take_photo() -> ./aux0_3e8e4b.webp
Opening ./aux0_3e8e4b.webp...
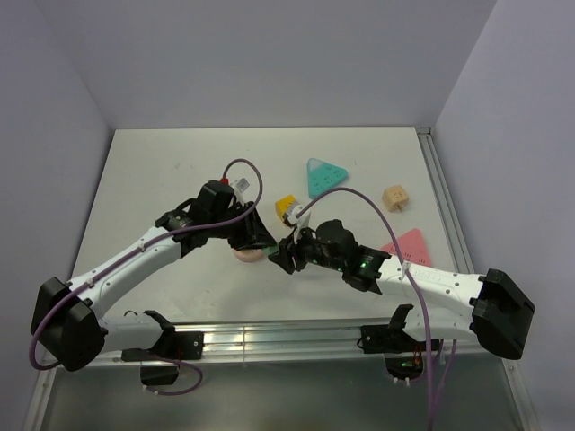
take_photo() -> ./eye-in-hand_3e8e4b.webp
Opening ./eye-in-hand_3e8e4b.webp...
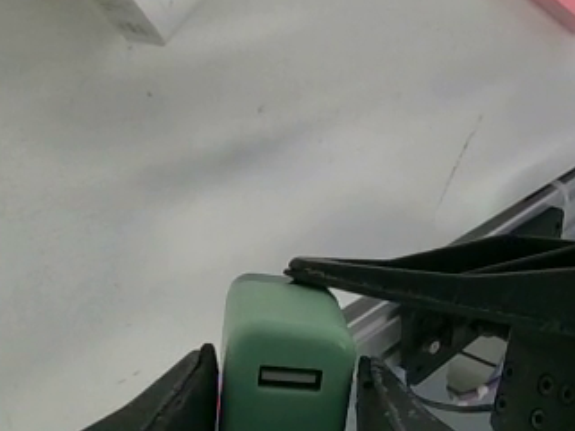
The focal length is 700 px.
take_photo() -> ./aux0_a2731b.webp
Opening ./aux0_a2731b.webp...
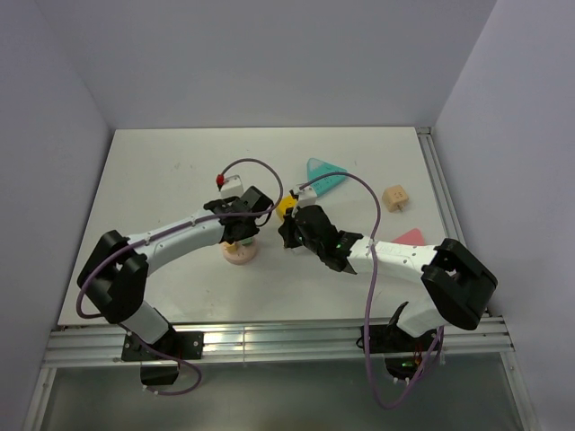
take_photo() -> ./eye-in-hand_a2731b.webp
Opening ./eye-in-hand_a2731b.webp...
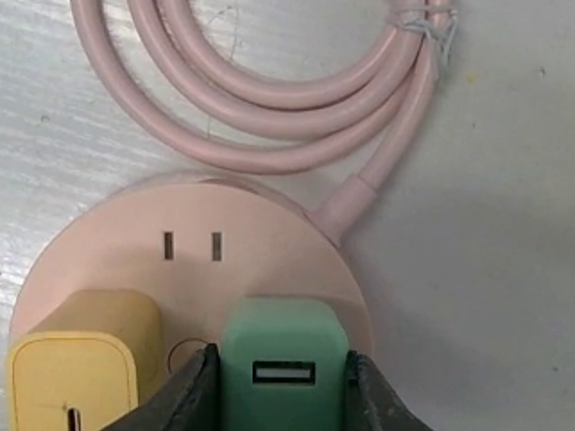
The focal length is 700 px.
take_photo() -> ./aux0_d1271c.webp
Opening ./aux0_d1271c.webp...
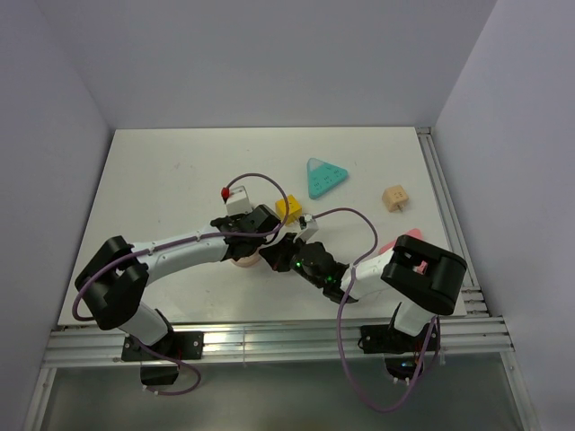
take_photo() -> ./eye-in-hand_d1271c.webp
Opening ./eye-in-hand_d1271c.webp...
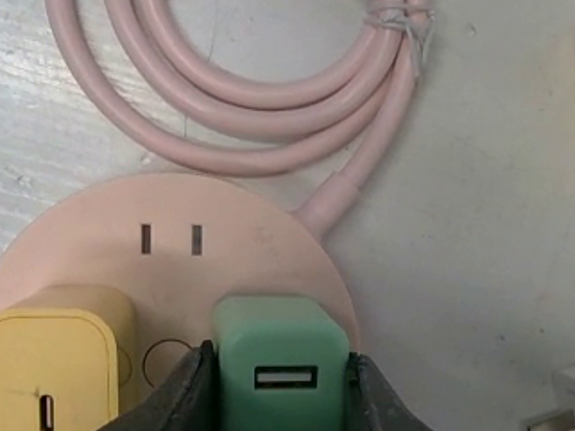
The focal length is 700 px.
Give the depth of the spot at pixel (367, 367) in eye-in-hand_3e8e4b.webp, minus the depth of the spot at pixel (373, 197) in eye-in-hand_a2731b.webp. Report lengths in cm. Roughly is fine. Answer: -9 cm
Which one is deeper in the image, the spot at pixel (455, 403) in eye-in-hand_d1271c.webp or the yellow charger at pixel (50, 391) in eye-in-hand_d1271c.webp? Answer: the spot at pixel (455, 403) in eye-in-hand_d1271c.webp
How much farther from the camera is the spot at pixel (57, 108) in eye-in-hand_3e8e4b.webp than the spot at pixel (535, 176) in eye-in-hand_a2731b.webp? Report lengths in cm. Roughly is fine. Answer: 5 cm
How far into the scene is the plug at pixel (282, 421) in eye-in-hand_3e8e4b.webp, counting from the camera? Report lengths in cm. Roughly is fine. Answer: 14 cm
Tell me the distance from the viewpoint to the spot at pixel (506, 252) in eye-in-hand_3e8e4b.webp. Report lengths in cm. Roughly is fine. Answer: 20 cm
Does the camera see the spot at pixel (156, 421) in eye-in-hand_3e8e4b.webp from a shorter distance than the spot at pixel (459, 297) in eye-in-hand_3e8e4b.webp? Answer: yes
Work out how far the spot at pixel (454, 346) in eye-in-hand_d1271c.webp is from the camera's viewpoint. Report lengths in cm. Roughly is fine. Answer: 22 cm
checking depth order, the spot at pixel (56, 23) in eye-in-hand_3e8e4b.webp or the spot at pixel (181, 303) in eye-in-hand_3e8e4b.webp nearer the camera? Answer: the spot at pixel (56, 23) in eye-in-hand_3e8e4b.webp
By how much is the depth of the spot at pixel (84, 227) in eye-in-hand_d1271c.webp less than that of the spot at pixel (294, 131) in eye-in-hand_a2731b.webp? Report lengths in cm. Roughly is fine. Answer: 3 cm
